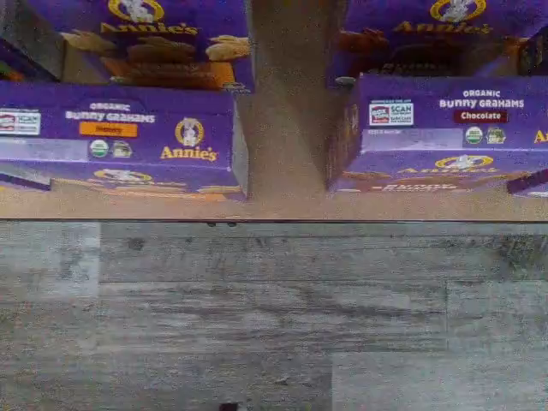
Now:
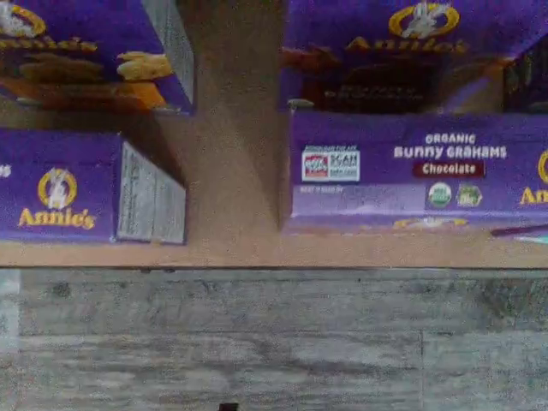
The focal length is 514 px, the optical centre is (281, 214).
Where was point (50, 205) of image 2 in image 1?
[185, 144]
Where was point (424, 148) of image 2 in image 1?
[462, 101]
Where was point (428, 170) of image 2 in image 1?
[465, 117]
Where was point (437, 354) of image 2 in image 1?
[459, 300]
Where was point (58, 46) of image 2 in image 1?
[167, 30]
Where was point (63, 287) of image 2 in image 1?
[137, 242]
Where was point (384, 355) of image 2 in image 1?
[413, 301]
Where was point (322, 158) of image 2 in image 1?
[385, 109]
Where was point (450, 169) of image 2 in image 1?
[482, 116]
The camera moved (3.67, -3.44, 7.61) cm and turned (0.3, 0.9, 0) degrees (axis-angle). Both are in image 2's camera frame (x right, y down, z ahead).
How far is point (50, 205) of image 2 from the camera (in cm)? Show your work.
Same point in image 1: (185, 144)
Lens distortion: small
Corrected for the turn = (185, 144) rotated by (-0.3, -0.9, 0) degrees = (177, 147)
Parallax in x = 177 − 50 = 127 px
Pixels from centre = 177 − 281 = -104 px
Depth = (focal length × move right − pixels from centre × move ahead) / parallax = (514 × 3.67 − (-104) × 7.61) / 127 = (1886.38 − (-791.44)) / 127 = 2677.82 / 127 = 21.1 cm
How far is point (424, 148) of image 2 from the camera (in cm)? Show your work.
Same point in image 1: (462, 101)
Lens distortion: small
Corrected for the turn = (462, 101) rotated by (-0.3, -0.9, 0) degrees = (453, 104)
Parallax in y = 104 − 148 = -44 px
Pixels from centre = 104 − 214 = -110 px
Depth = (focal length × move down − pixels from centre × move ahead) / parallax = (514 × (-3.44) − (-110) × 7.61) / (-44) = (-1768.16 − (-837.1)) / (-44) = -931.06 / (-44) = 21.2 cm
